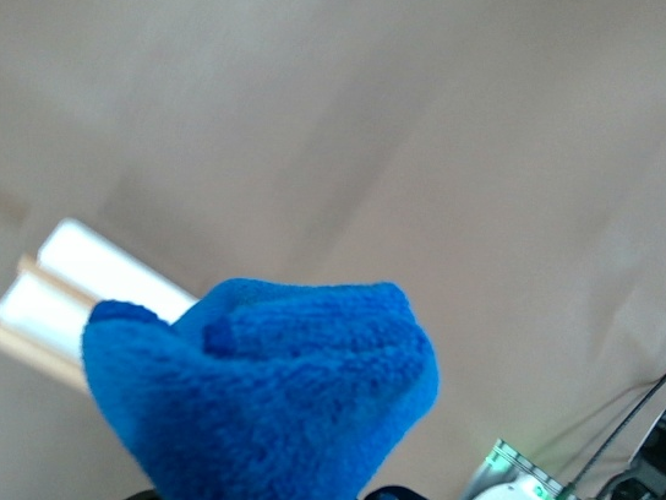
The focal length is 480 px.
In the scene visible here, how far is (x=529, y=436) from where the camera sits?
0.68 metres

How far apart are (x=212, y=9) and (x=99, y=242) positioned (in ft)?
0.82

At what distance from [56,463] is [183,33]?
0.44 metres

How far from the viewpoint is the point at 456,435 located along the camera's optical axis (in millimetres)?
632

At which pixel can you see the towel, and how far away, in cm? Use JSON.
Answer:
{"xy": [262, 414], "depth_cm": 7.4}

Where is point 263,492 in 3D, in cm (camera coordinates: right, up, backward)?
(-1.1, -3.8, -7.3)

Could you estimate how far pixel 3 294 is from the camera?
1.389 ft

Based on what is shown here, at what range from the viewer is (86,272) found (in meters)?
0.44

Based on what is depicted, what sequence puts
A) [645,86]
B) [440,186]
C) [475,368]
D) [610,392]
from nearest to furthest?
[440,186]
[475,368]
[645,86]
[610,392]

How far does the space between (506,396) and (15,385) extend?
592mm

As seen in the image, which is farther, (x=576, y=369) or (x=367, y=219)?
(x=576, y=369)

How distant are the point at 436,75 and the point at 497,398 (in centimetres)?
42.9

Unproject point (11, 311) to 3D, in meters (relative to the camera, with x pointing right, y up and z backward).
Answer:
(-0.298, -0.057, -0.424)

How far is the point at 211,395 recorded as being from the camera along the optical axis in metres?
0.07

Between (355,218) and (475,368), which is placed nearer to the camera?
(355,218)

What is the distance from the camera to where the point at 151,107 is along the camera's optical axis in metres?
0.45

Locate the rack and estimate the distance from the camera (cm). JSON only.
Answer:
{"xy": [67, 297], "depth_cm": 34.5}

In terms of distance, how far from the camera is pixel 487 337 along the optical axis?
631mm

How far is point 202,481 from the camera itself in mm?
71
